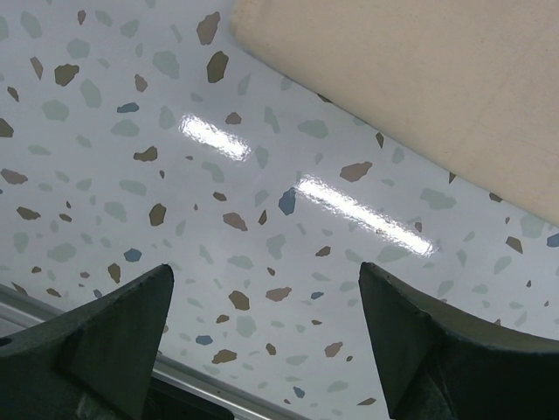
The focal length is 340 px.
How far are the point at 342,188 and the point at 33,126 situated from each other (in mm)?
230

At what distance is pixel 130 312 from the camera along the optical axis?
0.347ft

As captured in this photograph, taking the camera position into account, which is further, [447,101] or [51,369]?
[447,101]

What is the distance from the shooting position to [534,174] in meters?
0.227

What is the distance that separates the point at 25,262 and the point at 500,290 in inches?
15.56

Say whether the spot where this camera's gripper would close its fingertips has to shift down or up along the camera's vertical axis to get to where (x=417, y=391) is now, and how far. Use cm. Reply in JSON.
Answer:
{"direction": "down", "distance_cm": 2.3}

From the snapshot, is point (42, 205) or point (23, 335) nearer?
point (23, 335)

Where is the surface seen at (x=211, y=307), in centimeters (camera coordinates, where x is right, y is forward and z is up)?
(-6.3, 29.4, -8.2)

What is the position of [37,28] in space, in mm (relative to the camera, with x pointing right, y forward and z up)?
(-162, 221, 121)

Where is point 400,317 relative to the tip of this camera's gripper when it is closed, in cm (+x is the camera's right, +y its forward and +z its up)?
(4.2, -4.7, -0.7)

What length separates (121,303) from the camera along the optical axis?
0.331ft

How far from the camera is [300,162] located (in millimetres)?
240

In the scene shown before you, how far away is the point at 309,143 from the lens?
234 millimetres

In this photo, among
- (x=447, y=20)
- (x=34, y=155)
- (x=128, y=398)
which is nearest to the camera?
(x=128, y=398)

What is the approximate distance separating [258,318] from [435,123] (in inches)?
8.12

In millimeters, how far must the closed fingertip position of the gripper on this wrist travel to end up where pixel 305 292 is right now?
140

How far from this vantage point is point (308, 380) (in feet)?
1.038

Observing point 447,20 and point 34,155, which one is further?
point 34,155

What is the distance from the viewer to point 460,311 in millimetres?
93

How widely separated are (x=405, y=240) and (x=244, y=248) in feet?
0.407

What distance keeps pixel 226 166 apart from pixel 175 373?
21.3 centimetres

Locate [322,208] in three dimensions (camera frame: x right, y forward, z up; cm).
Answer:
(2.8, 25.1, 0.3)

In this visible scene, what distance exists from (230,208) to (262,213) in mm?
25

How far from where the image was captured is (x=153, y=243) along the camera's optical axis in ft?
0.901

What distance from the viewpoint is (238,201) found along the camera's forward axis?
0.255m

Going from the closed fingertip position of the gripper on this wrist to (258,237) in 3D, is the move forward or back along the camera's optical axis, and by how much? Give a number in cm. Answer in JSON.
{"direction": "forward", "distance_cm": 11.6}

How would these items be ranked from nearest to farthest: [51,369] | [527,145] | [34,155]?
[51,369]
[527,145]
[34,155]
